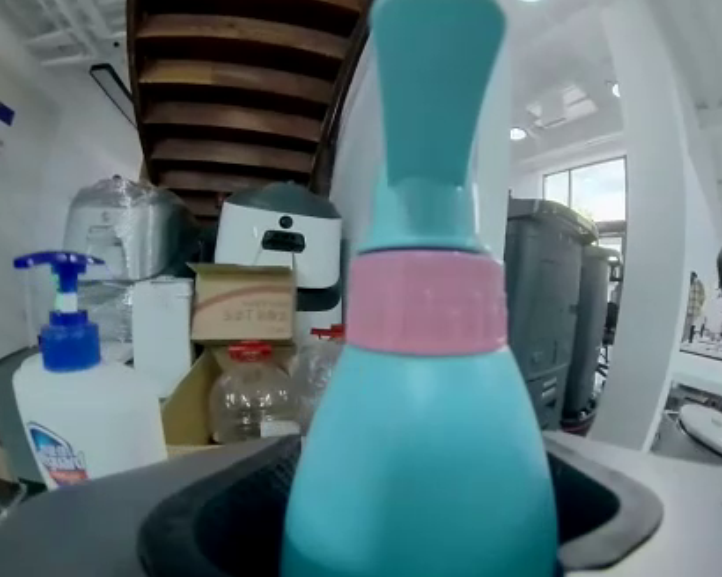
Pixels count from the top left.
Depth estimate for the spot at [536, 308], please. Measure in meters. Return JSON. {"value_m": 0.708}
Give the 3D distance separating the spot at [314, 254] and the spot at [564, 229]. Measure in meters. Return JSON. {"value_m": 0.923}
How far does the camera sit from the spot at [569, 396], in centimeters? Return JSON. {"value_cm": 104.6}
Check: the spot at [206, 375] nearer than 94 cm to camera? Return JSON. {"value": true}
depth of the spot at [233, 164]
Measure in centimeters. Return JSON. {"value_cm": 177.4}
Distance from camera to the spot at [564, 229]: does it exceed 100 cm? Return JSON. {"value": false}
